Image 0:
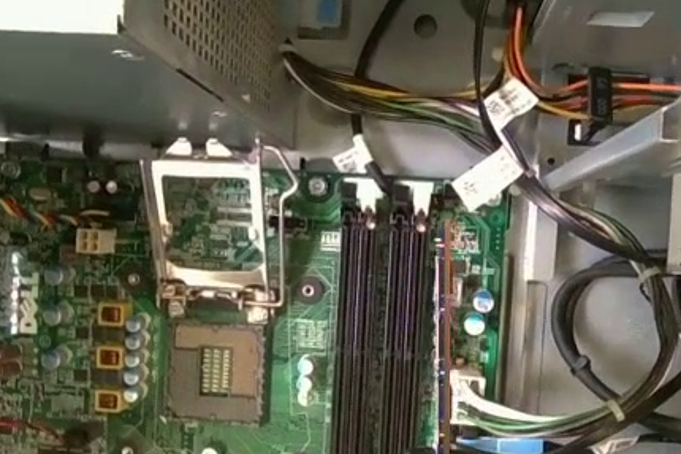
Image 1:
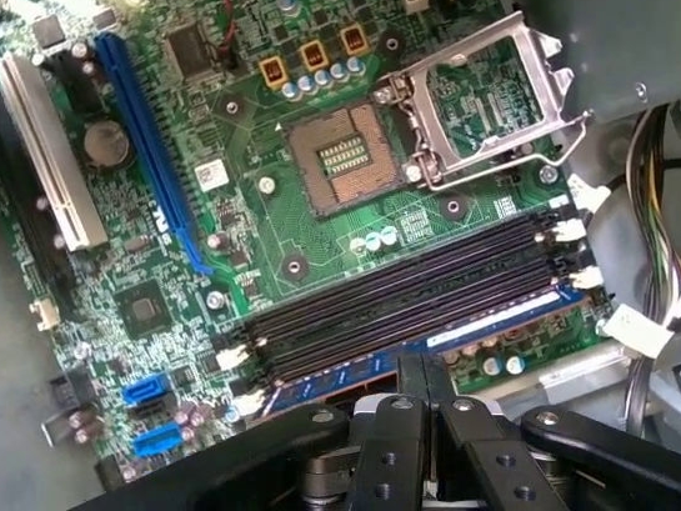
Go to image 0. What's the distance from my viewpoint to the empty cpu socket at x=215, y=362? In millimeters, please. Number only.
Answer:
266
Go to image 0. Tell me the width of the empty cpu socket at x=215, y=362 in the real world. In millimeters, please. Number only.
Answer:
40
